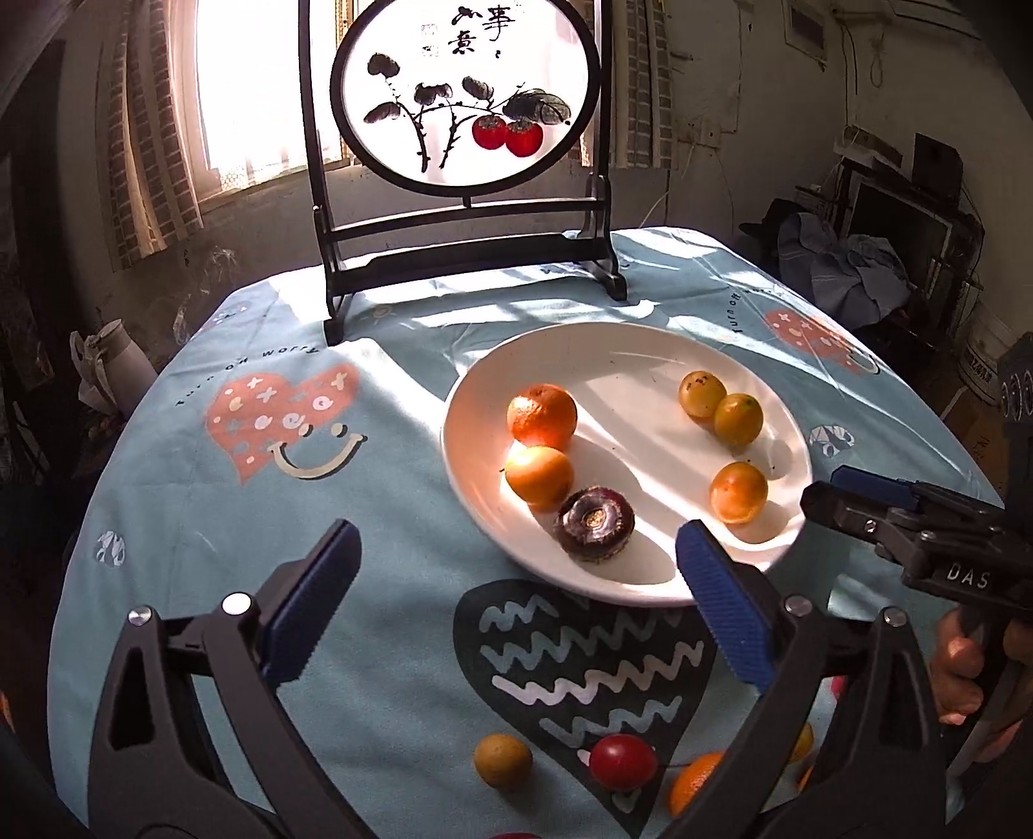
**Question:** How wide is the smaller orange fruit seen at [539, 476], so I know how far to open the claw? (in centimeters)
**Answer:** 4.0 centimeters

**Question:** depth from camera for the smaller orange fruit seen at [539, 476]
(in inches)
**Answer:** 8.5 inches

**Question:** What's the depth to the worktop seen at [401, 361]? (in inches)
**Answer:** 14.0 inches

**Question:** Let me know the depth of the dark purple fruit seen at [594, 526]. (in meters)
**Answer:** 0.198 meters

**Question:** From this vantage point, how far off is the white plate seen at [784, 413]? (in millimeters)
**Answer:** 255 millimeters

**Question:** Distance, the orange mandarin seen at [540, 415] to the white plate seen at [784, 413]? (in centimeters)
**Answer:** 19.1 centimeters

